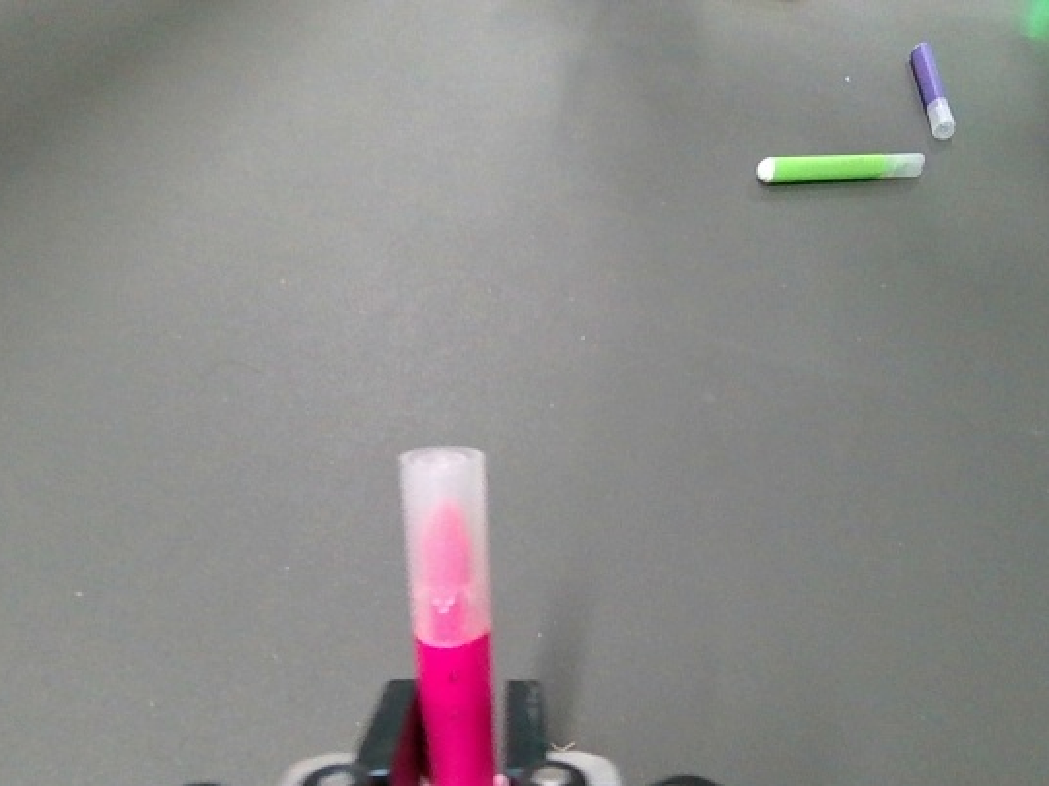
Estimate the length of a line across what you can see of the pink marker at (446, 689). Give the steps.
Actual size ~ 1.4 cm
Edges: (417, 691), (489, 688)
Size in the image = sqrt((489 - 417)**2 + (691 - 688)**2) = 72 px
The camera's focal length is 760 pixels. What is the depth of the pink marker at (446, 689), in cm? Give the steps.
Depth = focal length * actual size / size in the image = 760 * 1.4 / 72 = 14.8 cm
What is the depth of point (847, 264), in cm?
46.5
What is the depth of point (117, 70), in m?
0.467
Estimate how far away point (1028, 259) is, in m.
0.498
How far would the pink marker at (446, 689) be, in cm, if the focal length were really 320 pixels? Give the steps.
Depth = focal length * actual size / size in the image = 320 * 1.4 / 72 = 6.2 cm
